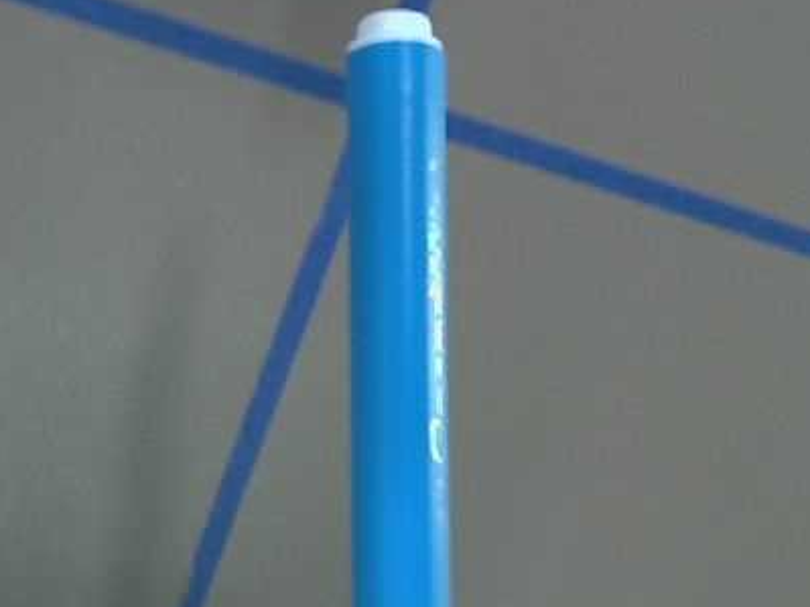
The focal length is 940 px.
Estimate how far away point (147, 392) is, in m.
0.320
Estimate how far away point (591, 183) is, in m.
0.334
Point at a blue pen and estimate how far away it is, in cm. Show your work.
Position in the image: (400, 370)
Edges: (350, 382), (448, 381)
Apparent size = √((448 − 350)² + (382 − 381)²) = 98 px
True size ≈ 1.4 cm
Depth = focal length × true size / apparent size = 940 × 1.4 / 98 = 13.4 cm
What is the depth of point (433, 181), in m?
0.133
